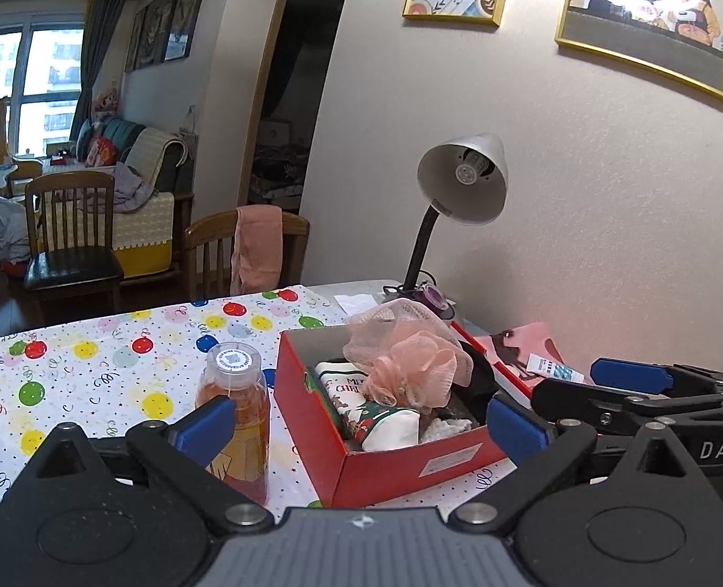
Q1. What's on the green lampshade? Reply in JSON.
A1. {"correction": "The lampshade is light grey, not green", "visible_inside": "a bulb"}

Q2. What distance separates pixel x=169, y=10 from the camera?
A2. ~209.2 cm

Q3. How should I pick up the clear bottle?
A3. Grip it gently but firmly around the body and keep it upright so the liquid inside doesn't spill.

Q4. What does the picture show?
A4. A robot gripper faces a table with a polka-dot cloth, holding an open box of soft items, a bottle and a lamp, with chairs and a sofa behind.

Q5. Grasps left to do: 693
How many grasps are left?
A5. There are 693 grasps left to do.

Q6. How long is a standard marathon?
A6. A standard marathon is about 42.2 kilometres long.

